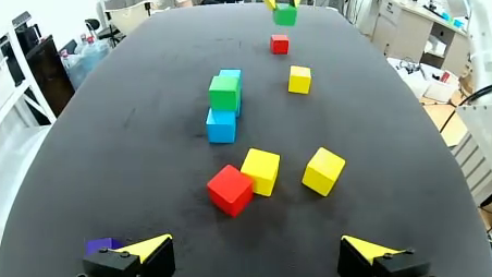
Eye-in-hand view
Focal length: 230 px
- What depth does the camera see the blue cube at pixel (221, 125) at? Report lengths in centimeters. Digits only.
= 24.8
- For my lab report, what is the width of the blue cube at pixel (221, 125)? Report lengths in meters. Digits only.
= 0.031
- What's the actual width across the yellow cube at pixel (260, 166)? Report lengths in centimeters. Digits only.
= 3.3
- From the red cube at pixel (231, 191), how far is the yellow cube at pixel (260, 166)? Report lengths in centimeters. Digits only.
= 3.7
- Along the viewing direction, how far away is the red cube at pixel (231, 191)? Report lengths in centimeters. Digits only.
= 19.4
